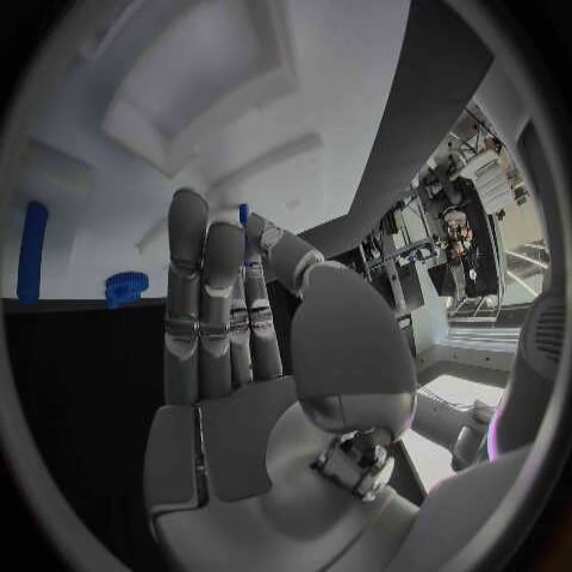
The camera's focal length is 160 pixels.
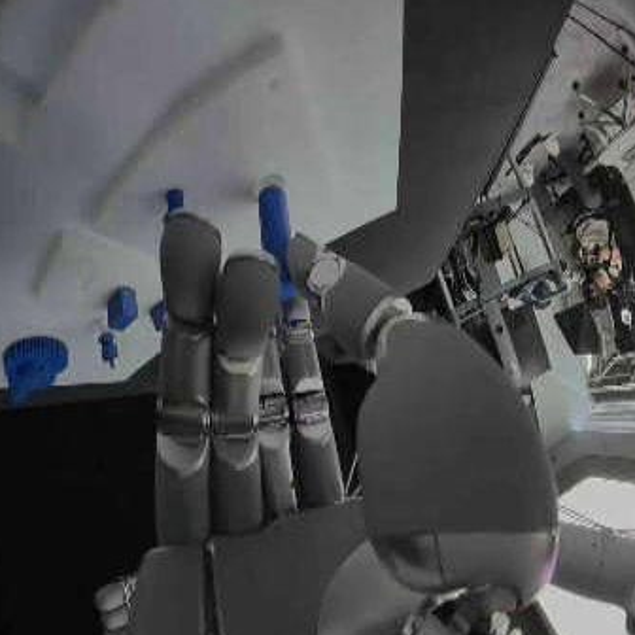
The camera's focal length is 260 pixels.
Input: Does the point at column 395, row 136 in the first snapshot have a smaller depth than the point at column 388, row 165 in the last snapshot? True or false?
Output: true
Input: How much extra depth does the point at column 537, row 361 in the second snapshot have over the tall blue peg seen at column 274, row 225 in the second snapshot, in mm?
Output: 826 mm
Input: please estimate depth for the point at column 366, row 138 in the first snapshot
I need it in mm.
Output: 97 mm
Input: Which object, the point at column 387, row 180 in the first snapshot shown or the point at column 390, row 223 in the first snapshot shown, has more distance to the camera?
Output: the point at column 390, row 223 in the first snapshot shown
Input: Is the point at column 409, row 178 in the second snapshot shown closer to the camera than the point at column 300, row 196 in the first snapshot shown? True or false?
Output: false
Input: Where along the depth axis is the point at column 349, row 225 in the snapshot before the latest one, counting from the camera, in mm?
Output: 313 mm
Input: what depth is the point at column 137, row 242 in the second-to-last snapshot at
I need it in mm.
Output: 114 mm
